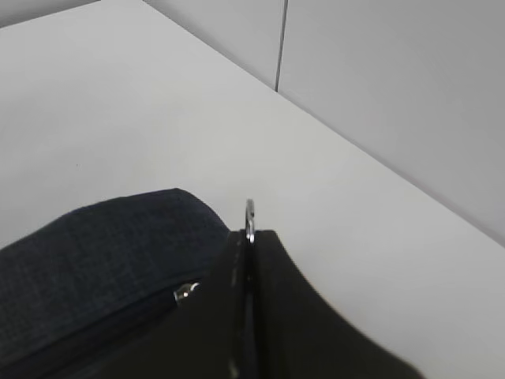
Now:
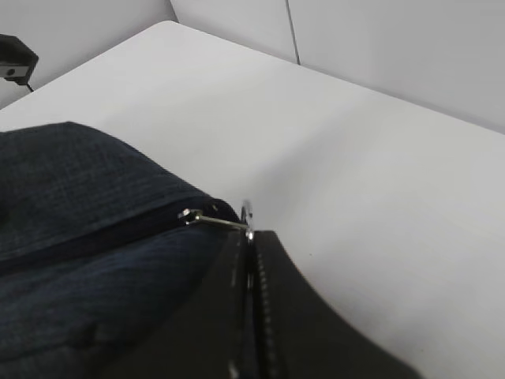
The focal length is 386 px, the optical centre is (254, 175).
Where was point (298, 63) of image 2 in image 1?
[276, 89]
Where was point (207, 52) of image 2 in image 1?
[180, 47]
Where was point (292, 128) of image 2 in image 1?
[269, 157]
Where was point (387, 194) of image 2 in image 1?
[353, 242]
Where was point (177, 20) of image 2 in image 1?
out of view
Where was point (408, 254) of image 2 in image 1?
[370, 301]
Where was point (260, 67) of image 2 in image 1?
[237, 81]
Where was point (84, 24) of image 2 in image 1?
out of view
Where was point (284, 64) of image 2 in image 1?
[262, 88]
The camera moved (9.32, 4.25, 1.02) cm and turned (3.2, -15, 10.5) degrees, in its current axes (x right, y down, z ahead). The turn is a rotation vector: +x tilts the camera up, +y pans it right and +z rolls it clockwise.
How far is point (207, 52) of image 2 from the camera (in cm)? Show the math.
Same point in image 1: (180, 47)
Lens distortion: small
With the camera's turn undone = (180, 47) rotated by (-3.2, 15, -10.5) degrees = (263, 79)
Parallax in x = 263 - 207 = 56 px
Pixels from centre = 263 - 254 = 9 px
Depth = (focal length * move right - pixels from centre * move ahead) / parallax = (386 * 9.32 - 9 * 1.02) / 56 = (3597.52 - 9.18) / 56 = 3588.34 / 56 = 64.1 cm
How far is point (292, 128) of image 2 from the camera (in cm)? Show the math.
Same point in image 1: (269, 157)
Lens distortion: small
With the camera's turn undone = (269, 157) rotated by (-3.2, 15, -10.5) degrees = (371, 166)
Parallax in x = 371 - 292 = 79 px
Pixels from centre = 371 - 254 = 117 px
Depth = (focal length * move right - pixels from centre * move ahead) / parallax = (386 * 9.32 - 117 * 1.02) / 79 = (3597.52 - 119.34) / 79 = 3478.18 / 79 = 44.0 cm
